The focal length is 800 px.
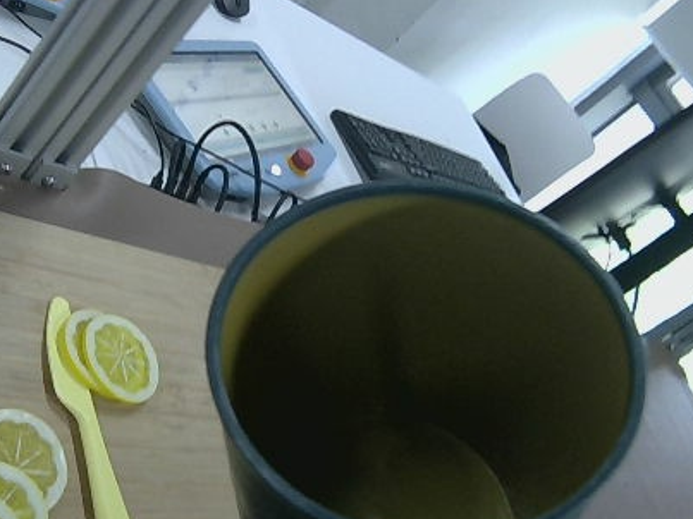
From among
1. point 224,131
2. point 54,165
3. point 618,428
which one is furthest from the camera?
point 224,131

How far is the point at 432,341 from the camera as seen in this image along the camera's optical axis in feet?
0.59

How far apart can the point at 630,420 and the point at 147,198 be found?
1.743ft

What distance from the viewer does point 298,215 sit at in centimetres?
14.6

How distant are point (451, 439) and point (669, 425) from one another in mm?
1106

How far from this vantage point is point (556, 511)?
0.12 metres

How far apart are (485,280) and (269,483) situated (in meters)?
0.07

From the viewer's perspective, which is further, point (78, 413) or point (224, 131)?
point (224, 131)

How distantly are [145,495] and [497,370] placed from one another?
324 mm

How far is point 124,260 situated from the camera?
54.1 centimetres

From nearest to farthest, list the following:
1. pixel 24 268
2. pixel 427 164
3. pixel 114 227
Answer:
pixel 24 268
pixel 114 227
pixel 427 164

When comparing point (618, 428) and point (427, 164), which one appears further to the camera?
point (427, 164)

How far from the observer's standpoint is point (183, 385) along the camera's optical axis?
1.684 feet

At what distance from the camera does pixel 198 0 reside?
1.514ft

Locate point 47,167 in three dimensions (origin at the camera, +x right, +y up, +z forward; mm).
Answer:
(-202, 62, 527)

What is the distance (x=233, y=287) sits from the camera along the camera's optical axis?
13.4 centimetres

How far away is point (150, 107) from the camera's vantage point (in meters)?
0.86

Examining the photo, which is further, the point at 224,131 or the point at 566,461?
the point at 224,131

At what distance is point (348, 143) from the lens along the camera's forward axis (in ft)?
3.90

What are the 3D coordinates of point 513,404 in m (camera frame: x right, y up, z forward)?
(0.035, -0.031, 0.175)

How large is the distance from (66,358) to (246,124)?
22.62 inches

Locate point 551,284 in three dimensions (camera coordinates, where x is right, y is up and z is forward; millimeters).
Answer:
(38, -5, 151)
